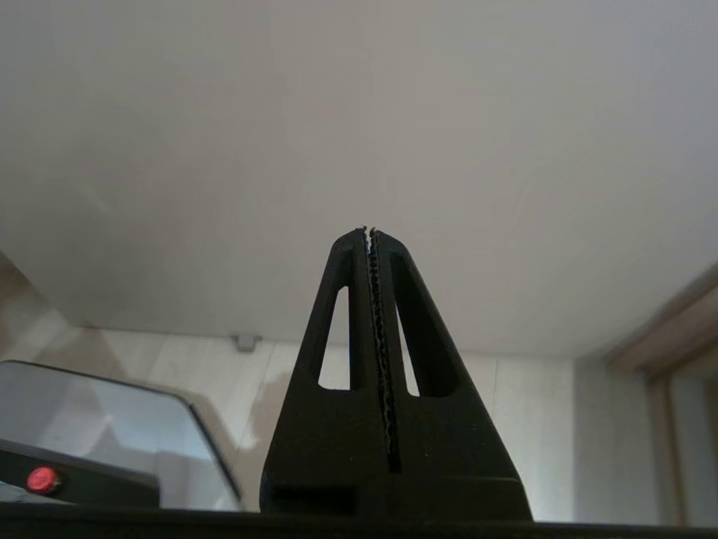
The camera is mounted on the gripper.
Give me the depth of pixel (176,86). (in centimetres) 37.3
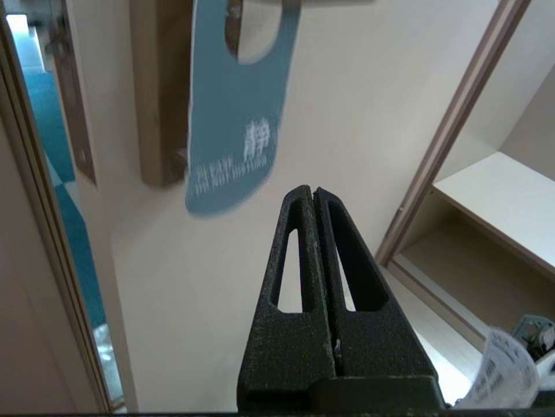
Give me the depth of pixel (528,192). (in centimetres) 110.9
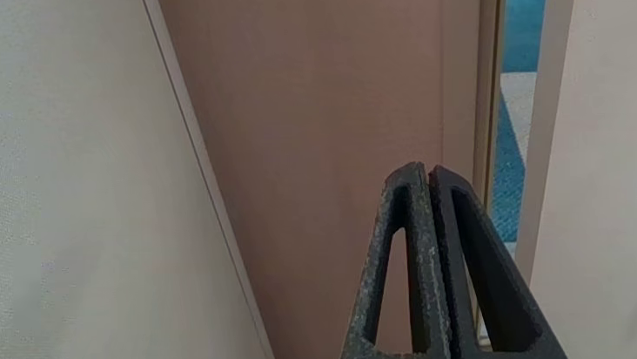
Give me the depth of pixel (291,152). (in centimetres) 71.5
